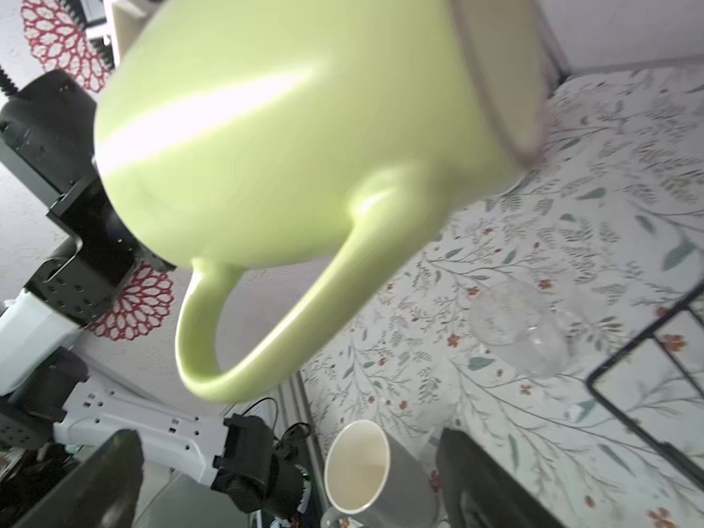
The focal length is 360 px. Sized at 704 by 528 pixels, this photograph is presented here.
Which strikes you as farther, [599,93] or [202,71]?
[599,93]

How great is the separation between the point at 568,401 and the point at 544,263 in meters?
0.170

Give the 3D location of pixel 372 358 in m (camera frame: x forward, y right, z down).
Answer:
(0.599, 0.029, 0.142)

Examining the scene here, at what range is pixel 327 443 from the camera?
55.2 cm

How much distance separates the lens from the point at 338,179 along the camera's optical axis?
0.068 meters

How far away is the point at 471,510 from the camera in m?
0.089

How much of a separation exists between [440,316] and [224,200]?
515mm

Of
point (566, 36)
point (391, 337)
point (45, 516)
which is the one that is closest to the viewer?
point (45, 516)

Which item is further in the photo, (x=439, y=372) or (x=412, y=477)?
(x=439, y=372)

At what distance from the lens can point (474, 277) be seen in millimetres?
565

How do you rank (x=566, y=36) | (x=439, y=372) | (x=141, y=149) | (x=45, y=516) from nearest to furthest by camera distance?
(x=45, y=516)
(x=141, y=149)
(x=439, y=372)
(x=566, y=36)

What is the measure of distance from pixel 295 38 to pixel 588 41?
2.588 feet

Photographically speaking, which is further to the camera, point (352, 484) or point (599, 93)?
point (599, 93)

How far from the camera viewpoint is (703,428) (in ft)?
1.078

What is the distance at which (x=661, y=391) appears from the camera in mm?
357

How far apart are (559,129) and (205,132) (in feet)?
2.265

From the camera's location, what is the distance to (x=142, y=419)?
39.5 cm

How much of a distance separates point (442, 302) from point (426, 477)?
0.238 metres

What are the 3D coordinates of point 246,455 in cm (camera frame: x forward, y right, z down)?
(42.9, -13.2, 22.0)

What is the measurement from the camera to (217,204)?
0.268 feet

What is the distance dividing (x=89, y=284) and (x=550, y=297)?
490mm

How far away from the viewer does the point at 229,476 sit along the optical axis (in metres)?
0.412

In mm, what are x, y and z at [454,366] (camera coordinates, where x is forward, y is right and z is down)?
(495, 127, 123)
